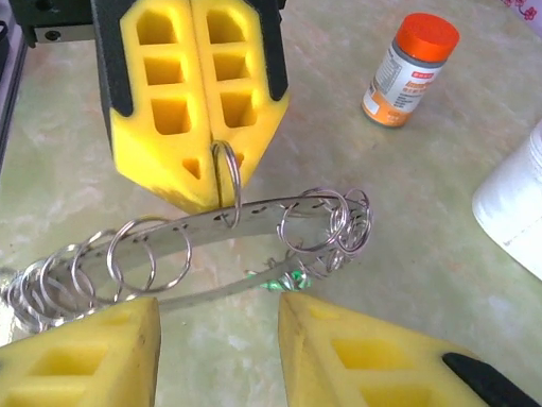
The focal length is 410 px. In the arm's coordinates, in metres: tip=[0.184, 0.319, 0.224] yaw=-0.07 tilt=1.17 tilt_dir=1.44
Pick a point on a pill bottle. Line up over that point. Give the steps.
Pill bottle: pixel (424, 43)
Going straight down, the gripper lands: below the image
Gap right in the image: about 0.201 m
Gap up in the image: about 0.276 m
Image right, in the arm's axes = (cos(yaw), sin(yaw)) = (cos(-0.07), sin(-0.07)) = (0.998, -0.070)
Image up, in the arm's axes = (-sin(yaw), cos(yaw)) = (0.070, 0.998)
Move = gap right * image right + gap up * image up = 0.201 * (0.998, -0.070) + 0.276 * (0.070, 0.998) = (0.220, 0.261) m
Target = tip + move = (0.184, 0.319) + (0.220, 0.261) = (0.404, 0.580) m
Length of the move = sqrt(0.220^2 + 0.261^2) = 0.341 m
Lined up to begin with (within 0.02 m)? 0.341 >= 0.02, so no
